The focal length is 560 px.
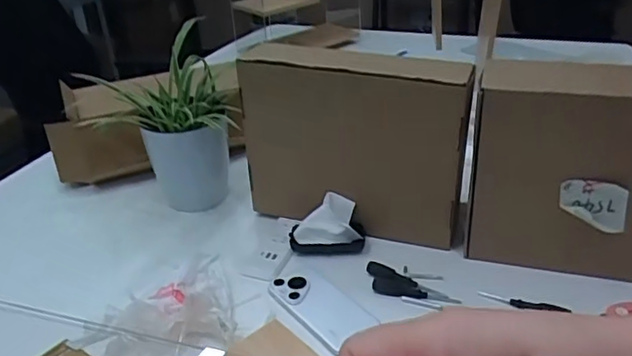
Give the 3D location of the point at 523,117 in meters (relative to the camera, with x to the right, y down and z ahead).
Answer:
(0.265, -0.077, 0.713)

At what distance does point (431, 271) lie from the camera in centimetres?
77.0

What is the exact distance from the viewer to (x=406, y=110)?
0.822 m

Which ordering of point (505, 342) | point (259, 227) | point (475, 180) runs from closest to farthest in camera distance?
point (505, 342) < point (475, 180) < point (259, 227)

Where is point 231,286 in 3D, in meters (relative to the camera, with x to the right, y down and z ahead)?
(-0.113, 0.145, 0.749)

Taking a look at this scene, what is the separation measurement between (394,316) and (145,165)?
0.570 meters

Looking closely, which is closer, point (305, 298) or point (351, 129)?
point (305, 298)

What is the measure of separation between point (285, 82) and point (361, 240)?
10.40 inches

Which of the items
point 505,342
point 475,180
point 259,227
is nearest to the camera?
point 505,342

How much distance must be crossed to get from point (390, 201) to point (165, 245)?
48.0 centimetres

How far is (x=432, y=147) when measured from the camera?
0.927 meters

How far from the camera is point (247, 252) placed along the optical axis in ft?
2.783

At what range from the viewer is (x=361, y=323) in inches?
27.56

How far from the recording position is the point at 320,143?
3.326 ft

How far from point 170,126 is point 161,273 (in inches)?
9.55

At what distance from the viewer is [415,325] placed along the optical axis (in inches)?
7.68

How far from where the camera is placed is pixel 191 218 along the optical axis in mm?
933

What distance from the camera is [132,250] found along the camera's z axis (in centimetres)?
89.1

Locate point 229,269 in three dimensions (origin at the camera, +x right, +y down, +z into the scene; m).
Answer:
(-0.126, 0.131, 0.808)

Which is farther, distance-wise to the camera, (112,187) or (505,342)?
(112,187)

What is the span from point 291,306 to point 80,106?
0.801 metres

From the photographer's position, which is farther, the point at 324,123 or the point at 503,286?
the point at 324,123

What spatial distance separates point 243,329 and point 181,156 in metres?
0.343
